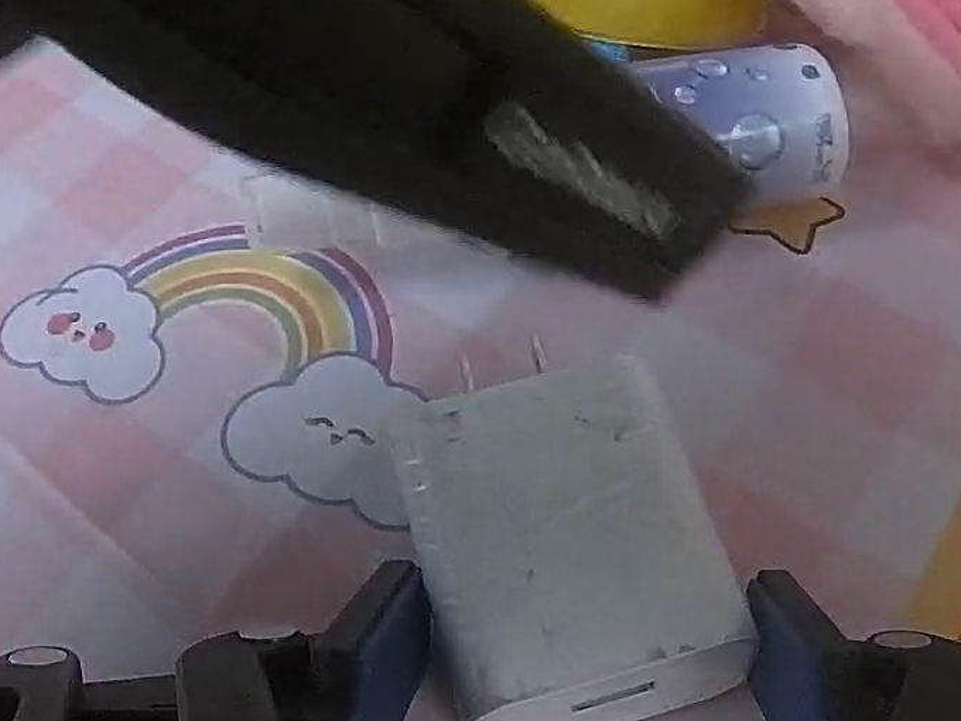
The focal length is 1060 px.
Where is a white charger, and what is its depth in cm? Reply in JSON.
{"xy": [571, 557], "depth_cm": 13.2}
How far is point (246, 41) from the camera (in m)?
0.07
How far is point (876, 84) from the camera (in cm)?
21.2
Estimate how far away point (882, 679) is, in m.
0.09
